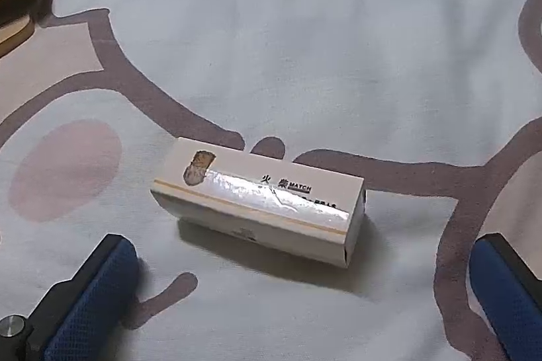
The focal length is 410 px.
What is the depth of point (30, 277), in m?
0.099
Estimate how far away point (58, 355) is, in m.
0.061
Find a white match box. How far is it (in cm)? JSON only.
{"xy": [262, 196], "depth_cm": 9.8}
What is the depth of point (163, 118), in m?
0.138
